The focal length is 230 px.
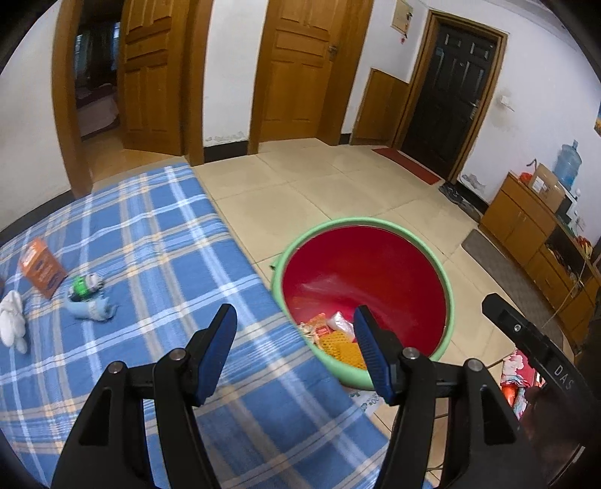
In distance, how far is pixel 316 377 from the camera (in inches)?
6.44

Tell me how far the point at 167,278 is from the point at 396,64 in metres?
2.765

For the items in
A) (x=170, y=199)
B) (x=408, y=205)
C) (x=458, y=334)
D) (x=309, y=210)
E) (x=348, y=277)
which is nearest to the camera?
(x=170, y=199)

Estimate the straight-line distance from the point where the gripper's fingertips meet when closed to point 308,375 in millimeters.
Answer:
74

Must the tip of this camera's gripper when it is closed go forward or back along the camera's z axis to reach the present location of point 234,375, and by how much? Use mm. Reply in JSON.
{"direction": "forward", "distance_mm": 23}

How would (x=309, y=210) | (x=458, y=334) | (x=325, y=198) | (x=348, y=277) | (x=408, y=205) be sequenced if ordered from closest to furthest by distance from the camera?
(x=348, y=277) → (x=458, y=334) → (x=309, y=210) → (x=325, y=198) → (x=408, y=205)

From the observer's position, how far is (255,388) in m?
0.150

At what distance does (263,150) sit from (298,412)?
188.6 centimetres

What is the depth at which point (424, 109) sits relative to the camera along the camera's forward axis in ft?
6.781

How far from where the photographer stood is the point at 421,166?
232.9 cm

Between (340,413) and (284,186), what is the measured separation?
1375mm

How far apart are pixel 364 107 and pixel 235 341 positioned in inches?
96.24

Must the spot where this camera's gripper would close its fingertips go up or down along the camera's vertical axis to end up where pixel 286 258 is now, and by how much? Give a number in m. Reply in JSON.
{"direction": "up", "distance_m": 0.023}

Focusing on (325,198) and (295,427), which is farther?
(325,198)

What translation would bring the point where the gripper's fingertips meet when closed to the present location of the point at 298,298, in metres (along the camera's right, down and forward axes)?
(0.001, 0.054, 0.275)

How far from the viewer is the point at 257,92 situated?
1326mm

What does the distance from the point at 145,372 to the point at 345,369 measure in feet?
0.544

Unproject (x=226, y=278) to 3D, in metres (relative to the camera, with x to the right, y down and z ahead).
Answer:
(-0.068, 0.028, 0.214)

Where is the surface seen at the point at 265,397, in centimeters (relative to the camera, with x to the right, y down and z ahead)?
(-2.4, 11.1, 14.6)

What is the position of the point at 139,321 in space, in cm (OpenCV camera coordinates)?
(-14.1, 6.5, 16.4)

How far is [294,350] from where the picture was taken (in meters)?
0.178

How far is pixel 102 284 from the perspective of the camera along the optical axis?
0.174 meters

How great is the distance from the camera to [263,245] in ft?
3.384

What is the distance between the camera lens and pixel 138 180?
0.301m

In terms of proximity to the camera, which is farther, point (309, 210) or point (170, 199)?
point (309, 210)

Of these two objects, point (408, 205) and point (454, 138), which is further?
point (454, 138)

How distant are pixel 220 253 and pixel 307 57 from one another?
2038 mm
